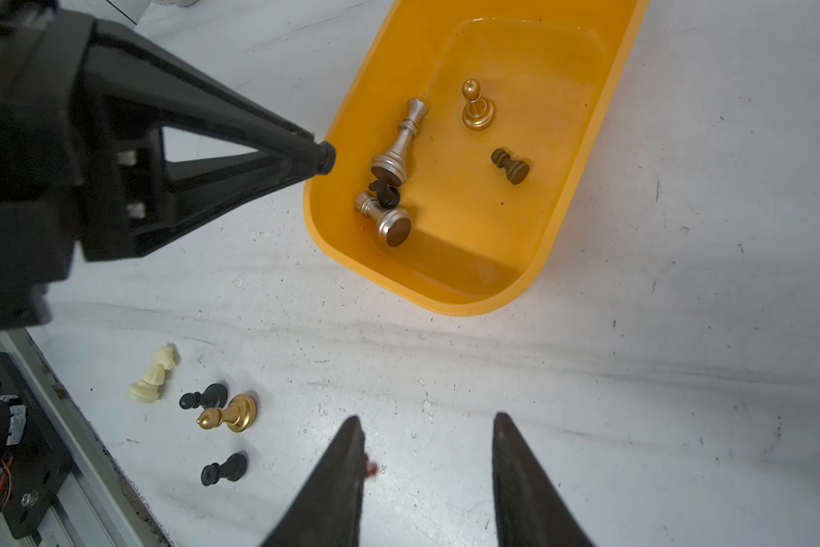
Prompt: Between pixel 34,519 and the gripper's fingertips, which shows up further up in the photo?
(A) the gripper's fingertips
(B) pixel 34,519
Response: A

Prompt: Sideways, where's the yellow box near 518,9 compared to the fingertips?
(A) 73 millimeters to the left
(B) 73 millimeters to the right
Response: B

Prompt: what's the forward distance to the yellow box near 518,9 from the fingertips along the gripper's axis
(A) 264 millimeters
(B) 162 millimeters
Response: A

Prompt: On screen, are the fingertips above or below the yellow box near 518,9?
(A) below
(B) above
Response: A

